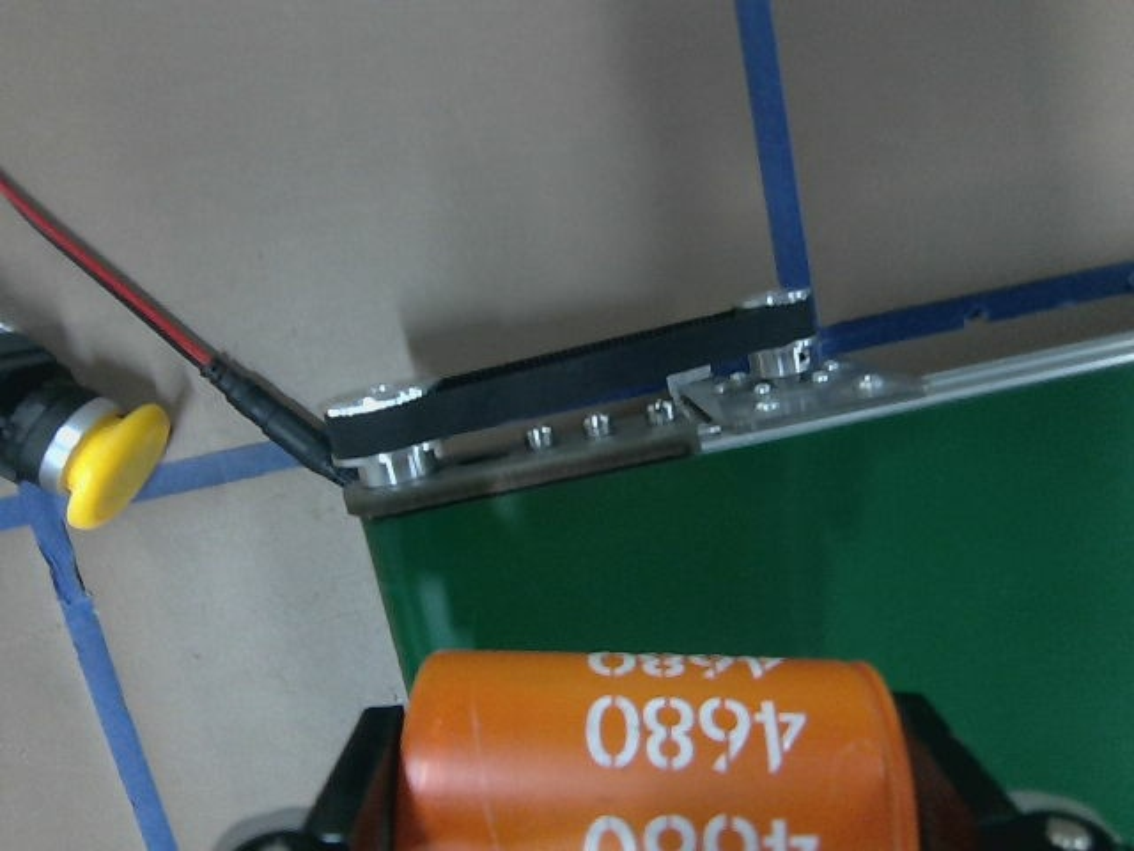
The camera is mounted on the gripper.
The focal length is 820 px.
### To make the yellow button located at (x=119, y=451) as far from the camera as the orange cylinder located at (x=550, y=752), which way would the yellow button located at (x=119, y=451) need to move, away from the camera or toward the camera?
toward the camera

### Taking image rows numbered from the bottom, is the row of the orange cylinder located at (x=550, y=752) minus the row of the yellow button located at (x=119, y=451) positive or negative?
negative

### Suppose a person claims the yellow button located at (x=119, y=451) is closer to the lens than the orange cylinder located at (x=550, y=752). Is that person right or wrong?
wrong

### After trading the spots of the orange cylinder located at (x=550, y=752) and the yellow button located at (x=119, y=451), which way would the yellow button located at (x=119, y=451) have moved in the picture, right or left?
right

### If the photo were a map with north at the top, would the yellow button located at (x=119, y=451) be south of the orange cylinder located at (x=550, y=752)?
no

### If my eyes are on the yellow button located at (x=119, y=451) and I'm where the camera is, should I glance left or right to spot the orange cylinder located at (x=550, y=752)?
right

